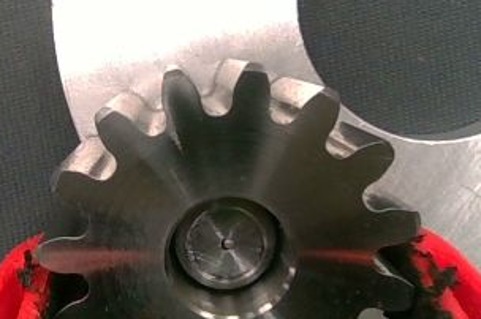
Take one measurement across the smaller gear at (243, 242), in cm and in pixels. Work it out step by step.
Real span ≈ 4.2 cm
Edge pixels: (58, 315), (364, 195)
Span in pixels = √((364 - 58)² + (315 - 195)²) = 329 px
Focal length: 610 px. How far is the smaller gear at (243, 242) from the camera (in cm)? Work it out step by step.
Depth = focal length · real span / span in pixels = 610 · 4.2 / 329 = 7.8 cm
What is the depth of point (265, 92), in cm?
7.4
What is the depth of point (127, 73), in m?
0.105
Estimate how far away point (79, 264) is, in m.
0.078
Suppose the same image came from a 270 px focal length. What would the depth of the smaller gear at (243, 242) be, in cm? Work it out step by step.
Depth = focal length · real span / span in pixels = 270 · 4.2 / 329 = 3.4 cm
